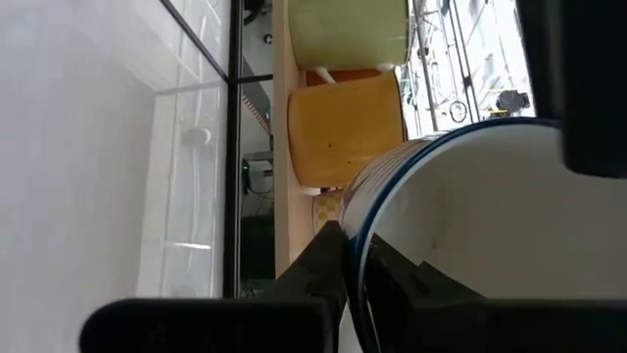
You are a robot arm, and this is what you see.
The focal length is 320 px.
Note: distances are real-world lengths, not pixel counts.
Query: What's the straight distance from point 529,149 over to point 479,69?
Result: Around 394.6 cm.
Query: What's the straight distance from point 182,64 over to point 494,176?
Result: Around 38.5 cm.
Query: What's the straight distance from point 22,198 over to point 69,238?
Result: Around 4.2 cm.
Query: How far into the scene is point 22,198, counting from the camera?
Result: Around 19.3 cm.
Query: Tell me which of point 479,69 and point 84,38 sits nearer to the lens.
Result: Point 84,38.
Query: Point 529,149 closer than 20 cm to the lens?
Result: Yes.
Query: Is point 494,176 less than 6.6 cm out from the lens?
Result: No.
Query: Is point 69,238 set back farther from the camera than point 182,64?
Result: No.
